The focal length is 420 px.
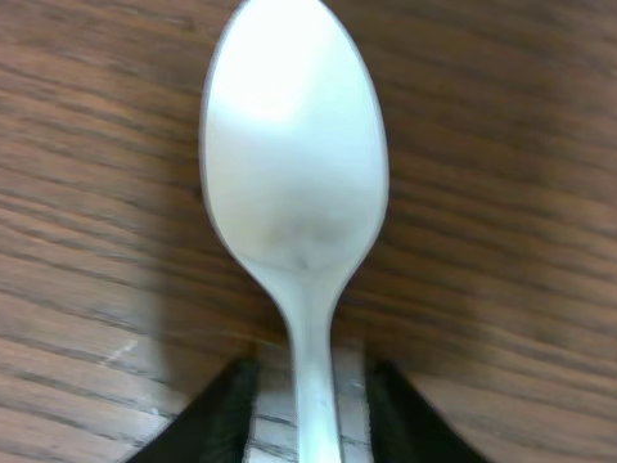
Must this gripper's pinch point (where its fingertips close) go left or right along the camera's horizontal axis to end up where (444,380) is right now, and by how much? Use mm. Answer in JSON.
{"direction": "right", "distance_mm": 34}

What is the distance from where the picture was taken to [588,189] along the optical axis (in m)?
0.093

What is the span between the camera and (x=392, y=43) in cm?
8.8

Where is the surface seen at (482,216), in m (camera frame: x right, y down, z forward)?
(0.039, -0.003, 0.094)

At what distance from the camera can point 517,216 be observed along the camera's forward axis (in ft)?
0.308

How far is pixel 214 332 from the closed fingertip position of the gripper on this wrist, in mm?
23

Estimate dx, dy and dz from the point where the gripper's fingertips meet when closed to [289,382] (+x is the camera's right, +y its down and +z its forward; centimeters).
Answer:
(-0.3, 0.2, 0.4)

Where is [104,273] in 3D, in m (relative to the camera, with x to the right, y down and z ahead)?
(-0.047, 0.010, 0.095)

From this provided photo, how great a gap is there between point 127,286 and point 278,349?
0.038 meters

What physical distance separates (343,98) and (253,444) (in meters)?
0.083

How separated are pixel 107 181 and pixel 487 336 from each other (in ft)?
0.308

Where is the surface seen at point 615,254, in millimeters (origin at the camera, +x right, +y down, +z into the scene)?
(70, 5, 95)

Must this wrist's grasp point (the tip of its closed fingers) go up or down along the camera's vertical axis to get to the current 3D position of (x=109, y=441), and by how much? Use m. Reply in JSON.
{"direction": "down", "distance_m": 0.018}

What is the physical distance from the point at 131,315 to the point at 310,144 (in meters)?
0.057

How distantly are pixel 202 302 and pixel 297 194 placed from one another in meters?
0.035

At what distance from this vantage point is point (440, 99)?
0.295ft

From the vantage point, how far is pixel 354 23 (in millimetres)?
87

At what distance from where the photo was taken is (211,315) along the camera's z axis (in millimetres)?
97

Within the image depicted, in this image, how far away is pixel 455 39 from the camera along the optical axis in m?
0.088

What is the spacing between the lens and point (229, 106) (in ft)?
0.273

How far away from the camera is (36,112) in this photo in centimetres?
9.0
